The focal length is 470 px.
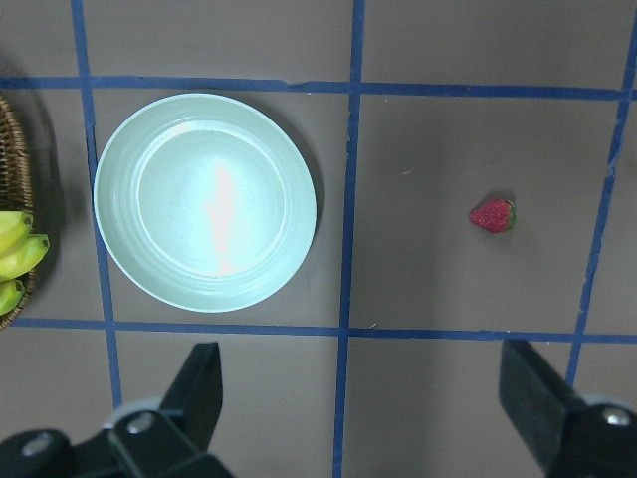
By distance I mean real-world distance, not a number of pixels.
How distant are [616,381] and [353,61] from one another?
420 mm

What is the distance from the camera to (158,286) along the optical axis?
0.44 meters

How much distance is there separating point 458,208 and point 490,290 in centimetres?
9.0

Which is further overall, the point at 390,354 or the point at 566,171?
the point at 390,354

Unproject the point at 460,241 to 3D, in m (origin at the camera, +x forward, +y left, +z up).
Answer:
(0.444, -0.128, -0.004)

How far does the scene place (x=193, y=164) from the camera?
16.52 inches

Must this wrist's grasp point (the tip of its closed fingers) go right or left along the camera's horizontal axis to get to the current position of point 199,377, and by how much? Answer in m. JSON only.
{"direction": "left", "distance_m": 0.045}

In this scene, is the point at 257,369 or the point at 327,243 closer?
the point at 327,243

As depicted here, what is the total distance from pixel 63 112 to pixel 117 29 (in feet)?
0.29

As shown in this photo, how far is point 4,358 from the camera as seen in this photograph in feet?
1.58

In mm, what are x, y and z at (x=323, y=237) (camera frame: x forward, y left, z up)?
(444, 2, 0)

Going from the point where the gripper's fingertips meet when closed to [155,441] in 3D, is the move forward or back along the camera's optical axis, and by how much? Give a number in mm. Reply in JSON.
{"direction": "back", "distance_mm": 66}

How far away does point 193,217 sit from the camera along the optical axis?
43.2 centimetres

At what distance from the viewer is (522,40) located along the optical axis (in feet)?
1.30

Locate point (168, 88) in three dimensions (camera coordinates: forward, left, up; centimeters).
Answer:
(40.9, 13.9, 13.2)

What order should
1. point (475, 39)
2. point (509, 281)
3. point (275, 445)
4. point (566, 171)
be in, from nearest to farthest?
point (475, 39) < point (566, 171) < point (509, 281) < point (275, 445)

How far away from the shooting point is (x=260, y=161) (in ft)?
1.37

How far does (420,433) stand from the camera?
50.2 centimetres

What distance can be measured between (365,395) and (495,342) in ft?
0.47

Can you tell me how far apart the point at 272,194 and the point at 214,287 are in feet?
0.35

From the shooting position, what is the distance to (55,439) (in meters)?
0.10

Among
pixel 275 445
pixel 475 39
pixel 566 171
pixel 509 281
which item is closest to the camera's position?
pixel 475 39

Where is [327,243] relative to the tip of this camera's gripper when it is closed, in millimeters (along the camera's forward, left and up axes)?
(286, 10, 33)

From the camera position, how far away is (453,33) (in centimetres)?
39.6

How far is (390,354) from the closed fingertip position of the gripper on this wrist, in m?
0.33

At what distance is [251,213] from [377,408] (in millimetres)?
247

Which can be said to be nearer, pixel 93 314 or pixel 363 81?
pixel 363 81
